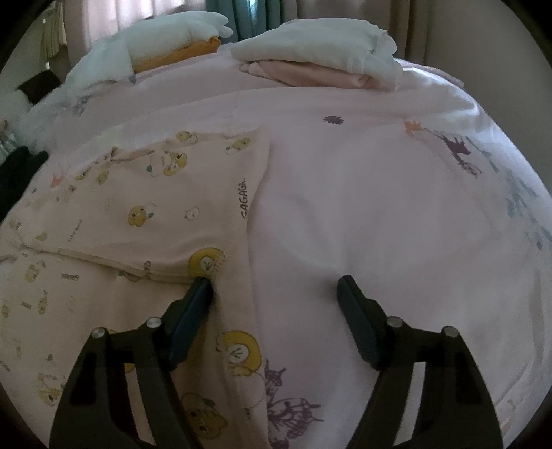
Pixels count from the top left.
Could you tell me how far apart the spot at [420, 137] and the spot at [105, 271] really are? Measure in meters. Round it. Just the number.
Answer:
0.33
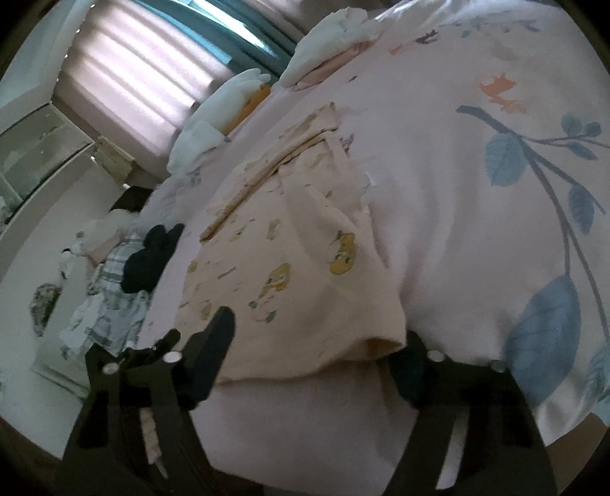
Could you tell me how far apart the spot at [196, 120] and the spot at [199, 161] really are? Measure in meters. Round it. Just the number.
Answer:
0.16
